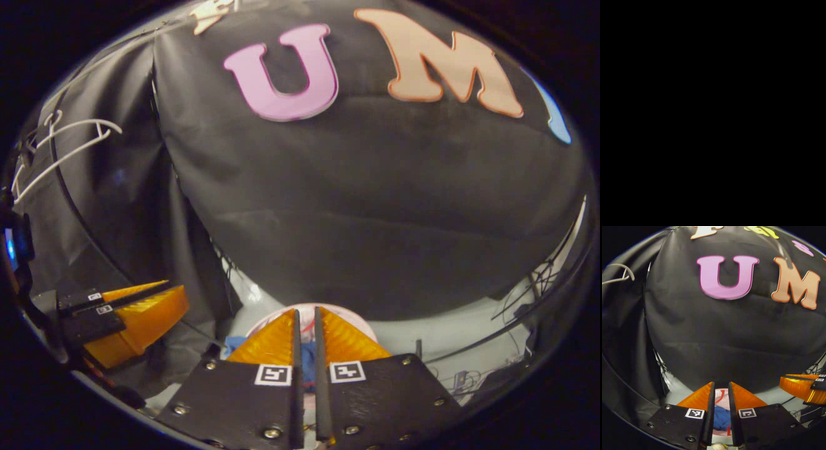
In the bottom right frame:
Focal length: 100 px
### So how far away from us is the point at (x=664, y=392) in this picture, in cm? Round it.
69

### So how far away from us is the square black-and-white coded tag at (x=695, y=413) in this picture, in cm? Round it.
6

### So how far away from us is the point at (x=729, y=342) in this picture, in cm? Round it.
54

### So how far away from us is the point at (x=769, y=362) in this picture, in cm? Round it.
55

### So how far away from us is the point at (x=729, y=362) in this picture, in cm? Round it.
58

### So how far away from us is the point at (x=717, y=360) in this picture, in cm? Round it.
59

